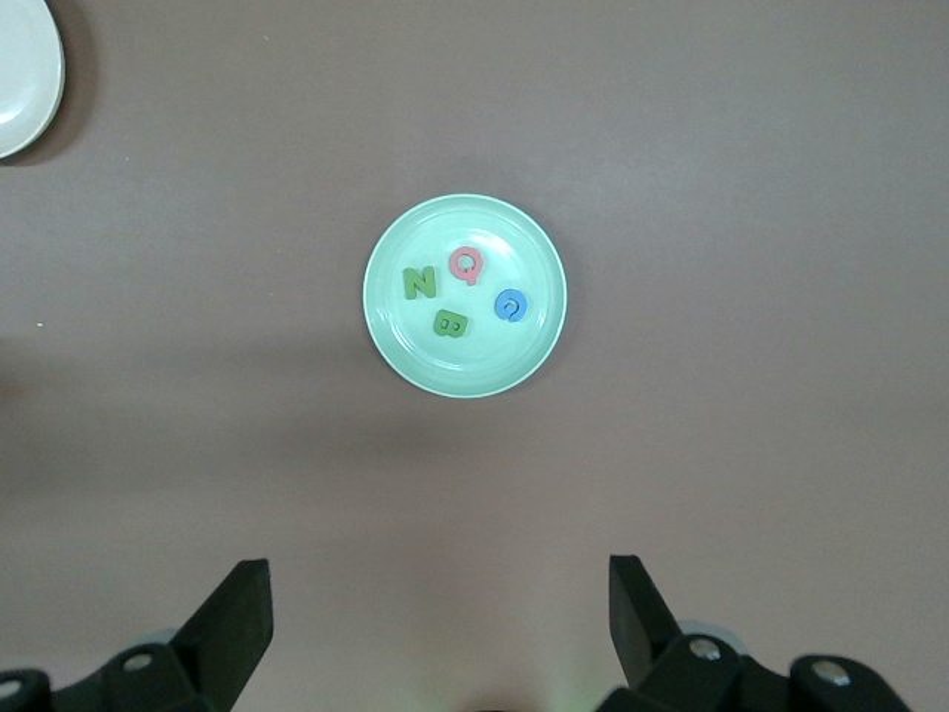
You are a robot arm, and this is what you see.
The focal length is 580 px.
In the gripper's frame, the mint green plate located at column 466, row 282 sits relative to its pointing line, up or down, at 0.087 m up.
In the gripper's forward direction, the gap from the tips to the mint green plate measures 0.426 m.
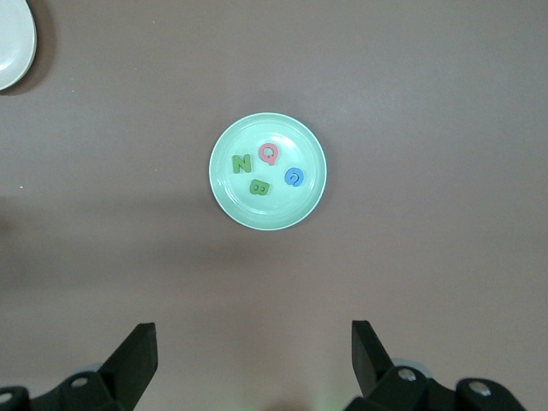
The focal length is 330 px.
In the gripper's frame, the mint green plate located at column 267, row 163 sits relative to its pointing line, up or down, at 0.087 m up.
In the gripper's forward direction, the gap from the tips to the mint green plate measures 0.426 m.
